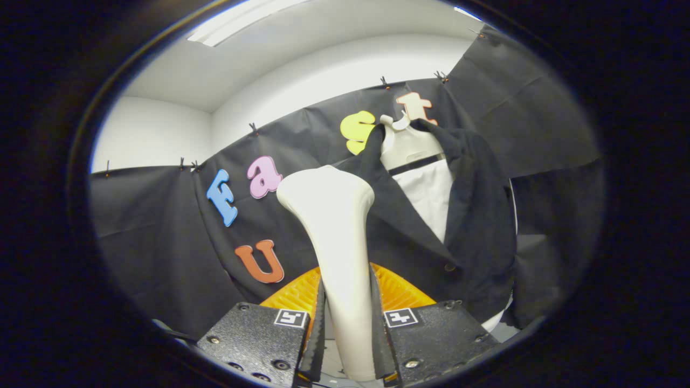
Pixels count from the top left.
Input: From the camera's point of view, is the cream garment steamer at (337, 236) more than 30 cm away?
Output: No.
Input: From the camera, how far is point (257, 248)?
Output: 79 cm.
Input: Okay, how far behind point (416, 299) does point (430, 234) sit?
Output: 17 cm.
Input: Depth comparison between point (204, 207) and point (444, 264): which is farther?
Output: Point (204, 207).
